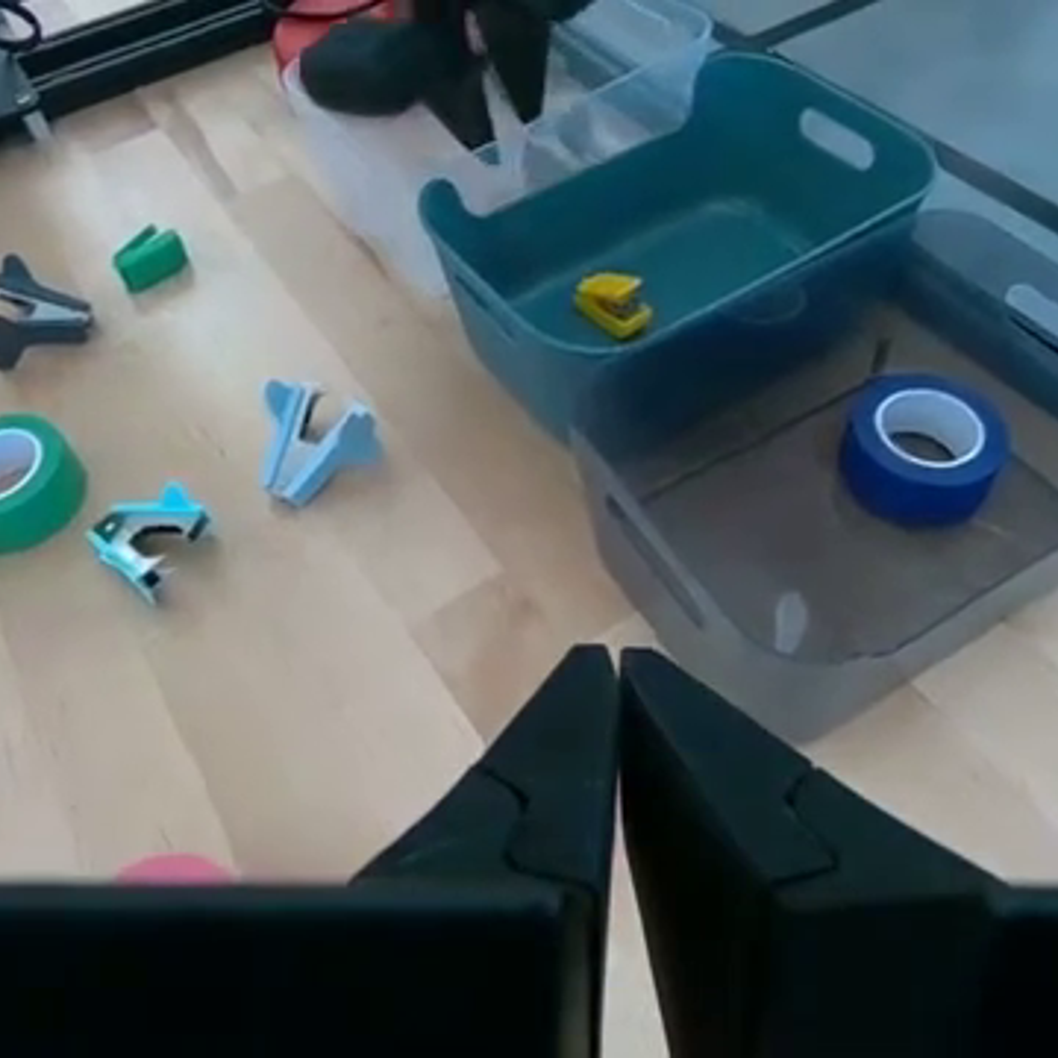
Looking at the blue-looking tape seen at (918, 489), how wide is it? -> 0.061 metres
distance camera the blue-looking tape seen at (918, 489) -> 0.374 metres
